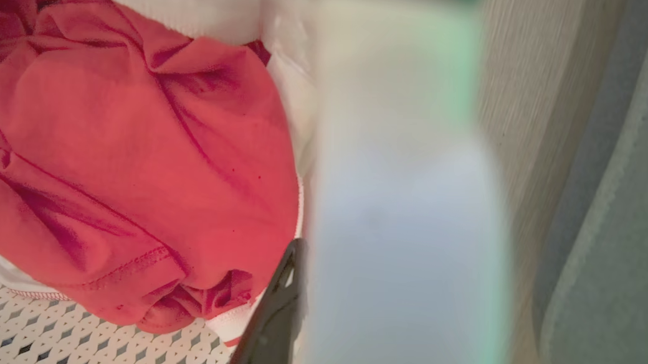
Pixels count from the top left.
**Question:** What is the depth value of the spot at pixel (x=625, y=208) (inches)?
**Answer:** approx. 5.9 inches

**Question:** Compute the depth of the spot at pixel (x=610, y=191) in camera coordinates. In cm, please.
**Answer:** approx. 16.1 centimeters

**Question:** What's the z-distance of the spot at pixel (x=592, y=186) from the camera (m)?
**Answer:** approx. 0.176 meters

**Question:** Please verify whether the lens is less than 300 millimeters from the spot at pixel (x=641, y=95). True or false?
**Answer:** true

